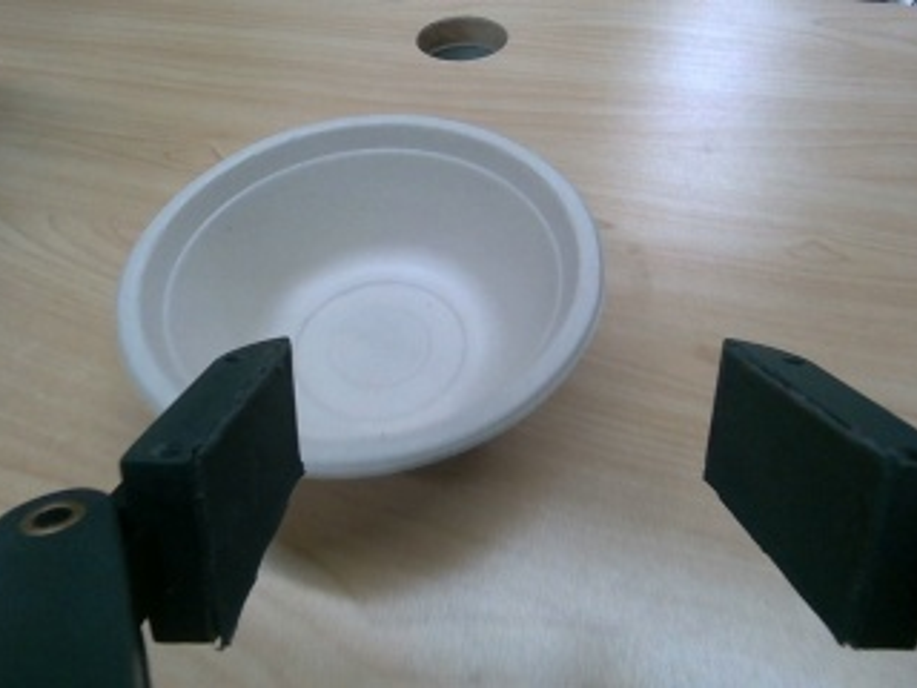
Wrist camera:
Q: How wide is the bowl from the gripper's point of view in centimeters? Round it. Reply in plain English.
A: The estimated width of the bowl is 13 cm.
